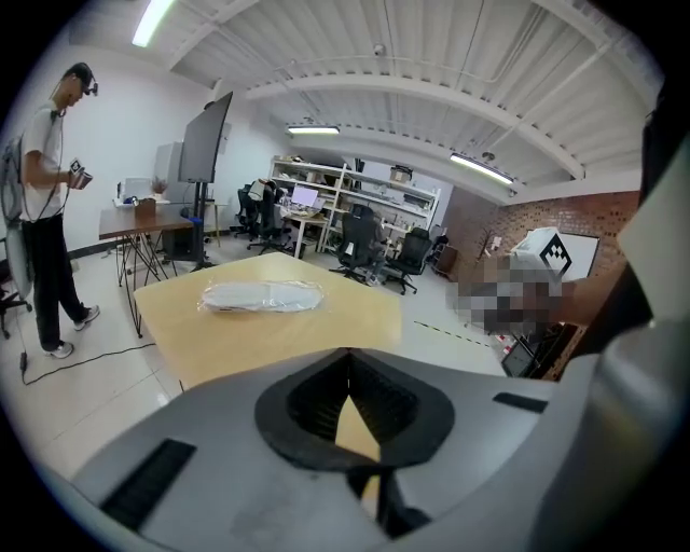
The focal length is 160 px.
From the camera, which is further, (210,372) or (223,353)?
(223,353)

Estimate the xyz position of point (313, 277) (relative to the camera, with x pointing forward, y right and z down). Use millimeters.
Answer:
(609, -127, 26)

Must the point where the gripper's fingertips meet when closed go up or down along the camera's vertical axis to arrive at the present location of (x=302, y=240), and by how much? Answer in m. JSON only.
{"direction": "up", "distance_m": 0.635}

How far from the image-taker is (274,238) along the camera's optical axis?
10.354 ft

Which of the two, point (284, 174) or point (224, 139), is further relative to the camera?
point (284, 174)

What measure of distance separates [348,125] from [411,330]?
4.077m

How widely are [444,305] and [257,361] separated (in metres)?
3.238

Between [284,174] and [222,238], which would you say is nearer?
[222,238]

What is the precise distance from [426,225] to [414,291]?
130.5 centimetres

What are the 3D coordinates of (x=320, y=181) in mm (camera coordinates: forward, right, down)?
(3735, -642, -2223)

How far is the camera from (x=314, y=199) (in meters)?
3.010

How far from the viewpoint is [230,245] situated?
2.506m

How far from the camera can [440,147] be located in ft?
8.247

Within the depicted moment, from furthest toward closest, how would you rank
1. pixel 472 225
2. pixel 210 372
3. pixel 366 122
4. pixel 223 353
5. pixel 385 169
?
pixel 385 169, pixel 472 225, pixel 366 122, pixel 223 353, pixel 210 372

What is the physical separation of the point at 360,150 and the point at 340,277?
12.467 feet

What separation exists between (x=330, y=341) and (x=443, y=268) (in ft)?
19.258

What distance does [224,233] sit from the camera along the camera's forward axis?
2.867 meters

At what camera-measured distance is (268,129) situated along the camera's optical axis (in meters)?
2.796

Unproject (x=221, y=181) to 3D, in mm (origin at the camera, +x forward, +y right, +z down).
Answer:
(2344, -2301, -1646)

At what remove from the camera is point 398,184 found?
284.5 centimetres

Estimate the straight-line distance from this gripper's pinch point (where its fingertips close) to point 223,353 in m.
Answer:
0.253

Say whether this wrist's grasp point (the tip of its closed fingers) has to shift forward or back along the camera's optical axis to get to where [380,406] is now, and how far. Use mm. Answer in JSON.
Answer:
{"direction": "back", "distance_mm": 42}

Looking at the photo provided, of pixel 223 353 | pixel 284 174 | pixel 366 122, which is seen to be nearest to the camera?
pixel 223 353

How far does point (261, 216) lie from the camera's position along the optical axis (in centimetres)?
231.8

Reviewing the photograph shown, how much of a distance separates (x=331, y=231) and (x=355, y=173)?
1364 millimetres

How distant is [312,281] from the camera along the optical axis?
1.862ft

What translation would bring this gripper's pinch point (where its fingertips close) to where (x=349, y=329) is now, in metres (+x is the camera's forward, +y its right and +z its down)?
(0.273, 0.000, 0.090)
